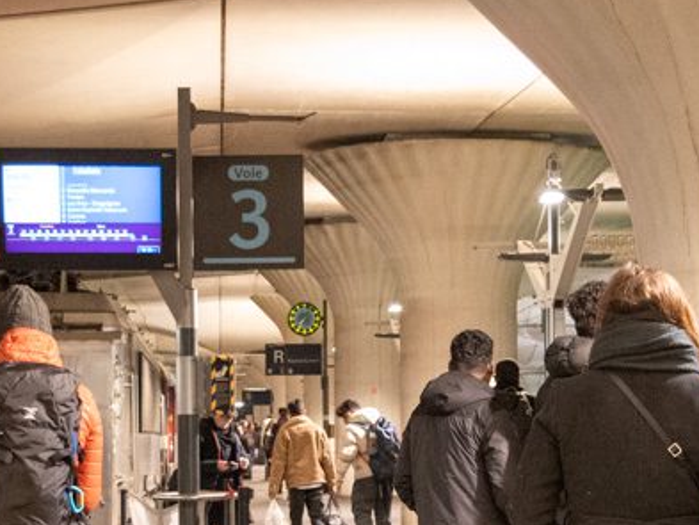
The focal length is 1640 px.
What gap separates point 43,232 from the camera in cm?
1142

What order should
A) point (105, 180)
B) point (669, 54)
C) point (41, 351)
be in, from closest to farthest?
point (41, 351) < point (669, 54) < point (105, 180)

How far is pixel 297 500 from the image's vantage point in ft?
55.3

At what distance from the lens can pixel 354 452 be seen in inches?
713

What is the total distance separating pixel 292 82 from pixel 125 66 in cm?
182

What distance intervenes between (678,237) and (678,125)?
0.63m

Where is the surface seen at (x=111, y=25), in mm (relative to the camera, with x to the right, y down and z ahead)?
(-1880, -1863, 13185)

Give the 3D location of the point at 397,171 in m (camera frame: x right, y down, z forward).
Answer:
(0.57, -1.07, 19.54)

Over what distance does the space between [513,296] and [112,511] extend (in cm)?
874

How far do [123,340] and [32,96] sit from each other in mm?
2524

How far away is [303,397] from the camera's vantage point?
40.6m

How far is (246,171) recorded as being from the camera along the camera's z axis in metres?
11.4

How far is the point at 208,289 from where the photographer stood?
39227mm

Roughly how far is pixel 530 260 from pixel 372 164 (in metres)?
2.36

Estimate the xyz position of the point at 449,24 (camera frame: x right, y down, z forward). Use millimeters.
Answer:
(808, -1921, 13386)

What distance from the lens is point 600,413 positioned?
14.2 ft

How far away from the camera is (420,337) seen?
20.6 meters

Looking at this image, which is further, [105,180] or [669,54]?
[105,180]

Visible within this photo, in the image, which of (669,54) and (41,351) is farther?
(669,54)

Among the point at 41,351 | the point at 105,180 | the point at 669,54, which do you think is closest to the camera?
the point at 41,351

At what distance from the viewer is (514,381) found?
7.56 metres

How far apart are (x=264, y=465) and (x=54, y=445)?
145 feet
